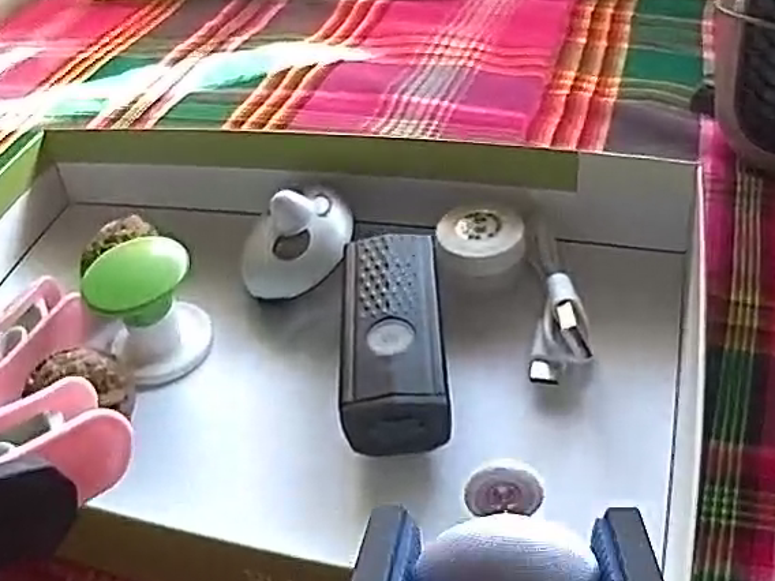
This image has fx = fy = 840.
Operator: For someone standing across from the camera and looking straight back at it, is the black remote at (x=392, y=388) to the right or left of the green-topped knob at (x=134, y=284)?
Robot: left
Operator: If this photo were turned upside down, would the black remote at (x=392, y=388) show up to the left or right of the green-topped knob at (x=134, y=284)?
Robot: left
